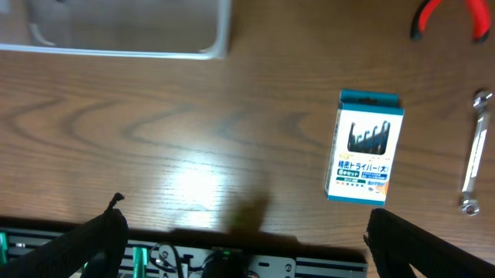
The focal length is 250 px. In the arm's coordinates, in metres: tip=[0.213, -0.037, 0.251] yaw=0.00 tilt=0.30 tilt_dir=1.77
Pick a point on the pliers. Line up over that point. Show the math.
Pliers: pixel (483, 18)
Going straight down, the gripper lands at: (257, 137)
Gap right in the picture ≈ 0.264 m
Gap up in the picture ≈ 0.148 m
Picture right, in the arm's axes = (cos(yaw), sin(yaw)) = (cos(0.00), sin(0.00)) = (1.000, 0.000)
Picture up, in the arm's axes = (-sin(yaw), cos(yaw)) = (0.000, 1.000)
Move = gap right × picture right + gap up × picture up = 0.264 × (1.000, 0.000) + 0.148 × (0.000, 1.000) = (0.264, 0.148) m
New position = tip + move = (0.213, -0.037) + (0.264, 0.148) = (0.477, 0.111) m
Distance to move = √(0.264² + 0.148²) = 0.303 m
Lined up to begin with (within 0.02 m)? 0.303 ≥ 0.02, so no
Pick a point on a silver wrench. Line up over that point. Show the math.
Silver wrench: pixel (469, 207)
Going straight down, the gripper lands at: (257, 137)
Gap right in the picture ≈ 0.286 m
Gap up in the picture ≈ -0.090 m
Picture right, in the arm's axes = (cos(yaw), sin(yaw)) = (cos(0.00), sin(0.00)) = (1.000, 0.000)
Picture up, in the arm's axes = (-sin(yaw), cos(yaw)) = (0.000, 1.000)
Move = gap right × picture right + gap up × picture up = 0.286 × (1.000, 0.000) + (-0.090) × (0.000, 1.000) = (0.286, -0.090) m
New position = tip + move = (0.213, -0.037) + (0.286, -0.090) = (0.499, -0.127) m
Distance to move = √(0.286² + (-0.090)²) = 0.300 m
Lined up to begin with (within 0.02 m)? 0.300 ≥ 0.02, so no
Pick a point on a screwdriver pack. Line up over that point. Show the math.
Screwdriver pack: pixel (370, 113)
Going straight down, the gripper lands at: (257, 137)
Gap right in the picture ≈ 0.141 m
Gap up in the picture ≈ 0.036 m
Picture right, in the arm's axes = (cos(yaw), sin(yaw)) = (cos(0.00), sin(0.00)) = (1.000, 0.000)
Picture up, in the arm's axes = (-sin(yaw), cos(yaw)) = (0.000, 1.000)
Move = gap right × picture right + gap up × picture up = 0.141 × (1.000, 0.000) + 0.036 × (0.000, 1.000) = (0.141, 0.036) m
New position = tip + move = (0.213, -0.037) + (0.141, 0.036) = (0.354, -0.001) m
Distance to move = √(0.141² + 0.036²) = 0.146 m
Lined up to begin with (within 0.02 m)? 0.146 ≥ 0.02, so no
